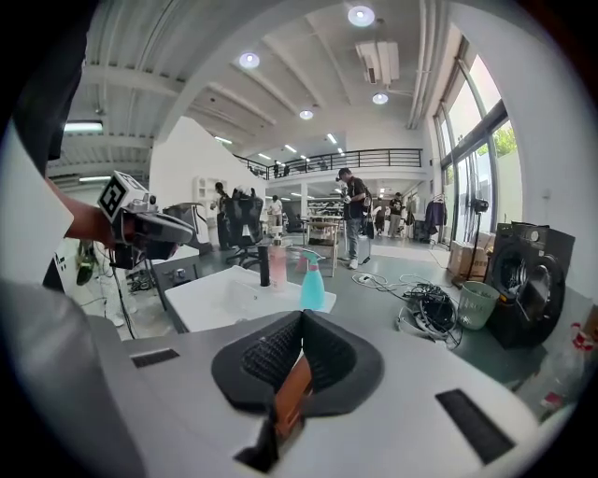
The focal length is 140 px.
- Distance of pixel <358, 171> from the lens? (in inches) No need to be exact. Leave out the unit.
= 221
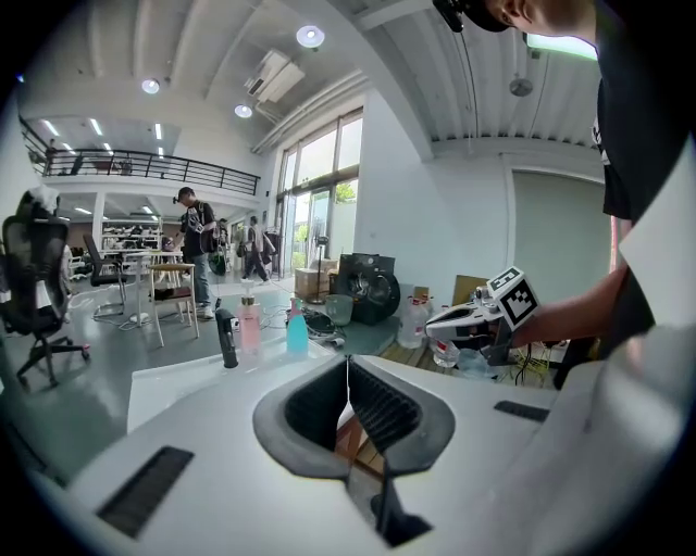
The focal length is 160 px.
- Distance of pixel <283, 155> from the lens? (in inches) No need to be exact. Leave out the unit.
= 203
